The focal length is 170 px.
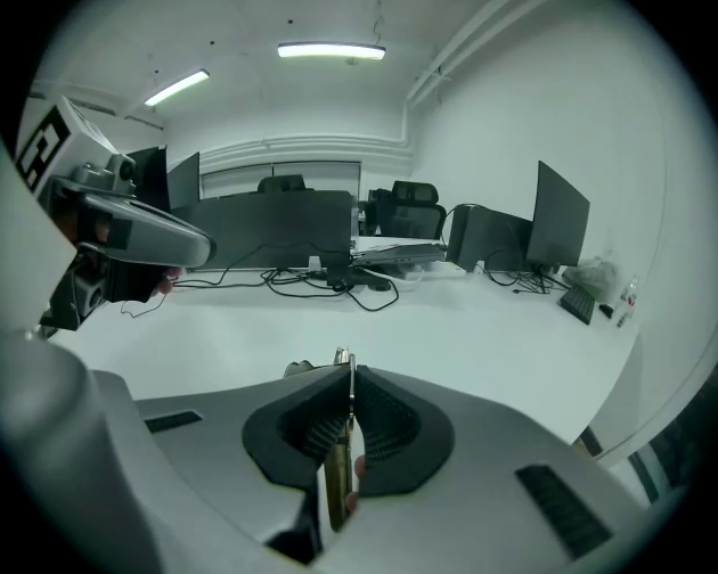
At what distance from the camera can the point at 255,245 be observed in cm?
49.0

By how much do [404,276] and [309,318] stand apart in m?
0.32

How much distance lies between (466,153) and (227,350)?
263.8cm

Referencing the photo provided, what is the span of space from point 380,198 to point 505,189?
5.610 feet

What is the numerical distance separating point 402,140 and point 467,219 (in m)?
2.89

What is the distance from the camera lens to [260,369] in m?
0.24

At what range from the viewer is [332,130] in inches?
95.91

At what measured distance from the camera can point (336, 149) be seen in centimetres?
273.4

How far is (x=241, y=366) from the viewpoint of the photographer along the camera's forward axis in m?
0.24

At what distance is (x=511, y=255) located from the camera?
58.6cm

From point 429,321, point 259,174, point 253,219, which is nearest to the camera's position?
point 429,321

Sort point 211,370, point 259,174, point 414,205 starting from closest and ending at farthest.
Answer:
point 211,370 < point 414,205 < point 259,174

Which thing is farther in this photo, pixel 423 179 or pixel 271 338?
pixel 423 179

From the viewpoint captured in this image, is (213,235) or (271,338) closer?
(271,338)

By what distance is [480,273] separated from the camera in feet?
2.02

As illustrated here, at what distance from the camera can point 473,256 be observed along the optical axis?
57.8 cm

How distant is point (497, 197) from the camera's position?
128.8cm

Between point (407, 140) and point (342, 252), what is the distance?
313.4 cm

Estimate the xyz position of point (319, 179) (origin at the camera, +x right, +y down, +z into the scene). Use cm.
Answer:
(-80.8, -220.9, 313.6)

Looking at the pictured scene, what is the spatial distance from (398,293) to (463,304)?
17.9 cm

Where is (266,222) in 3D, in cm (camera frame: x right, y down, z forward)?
(-28.0, -19.3, 46.3)

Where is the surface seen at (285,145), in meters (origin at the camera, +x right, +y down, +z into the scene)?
(-1.310, -2.519, 2.392)

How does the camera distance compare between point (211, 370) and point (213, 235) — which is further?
point (213, 235)
